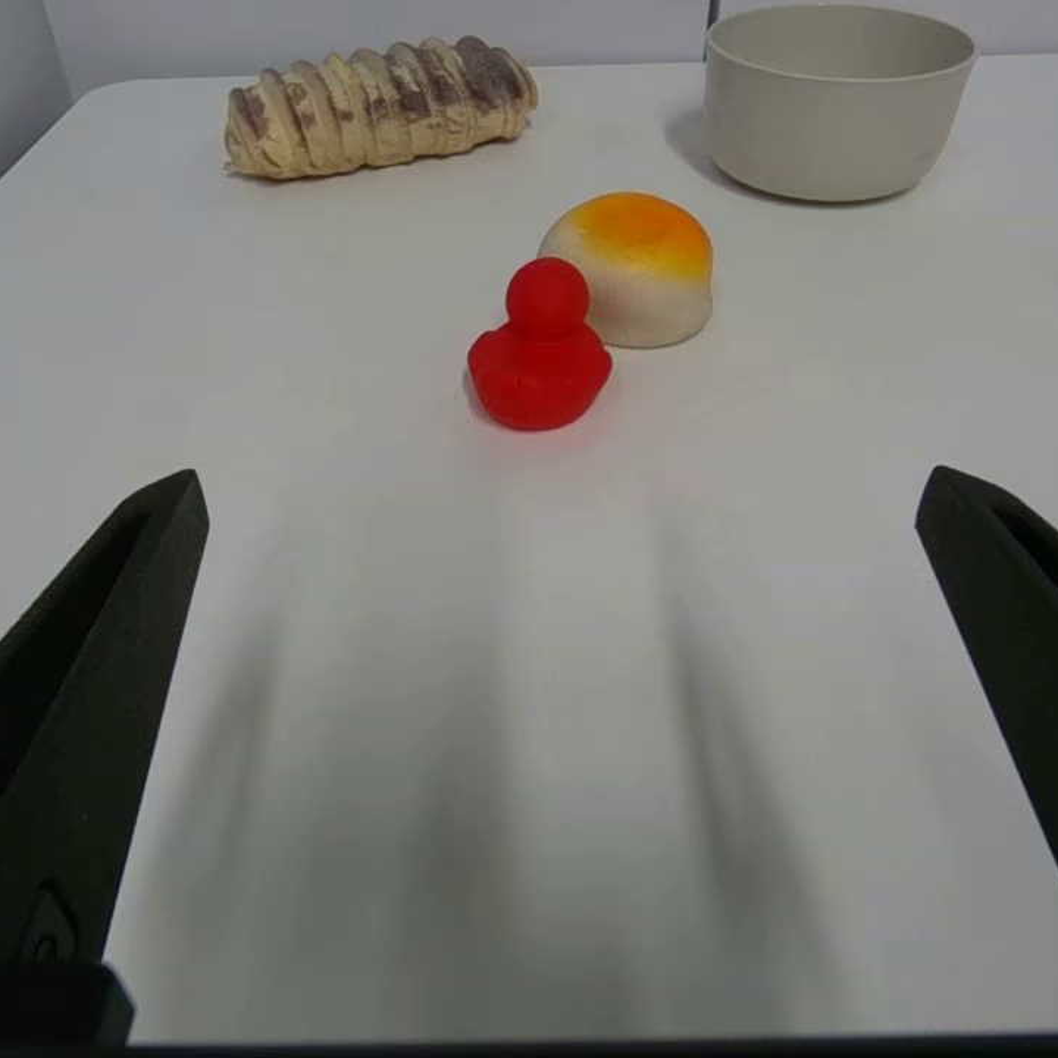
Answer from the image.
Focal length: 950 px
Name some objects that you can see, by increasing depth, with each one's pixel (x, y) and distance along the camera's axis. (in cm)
1. red toy: [542, 369], 29.1 cm
2. orange and white bun: [645, 263], 31.6 cm
3. beige bowl: [820, 103], 37.9 cm

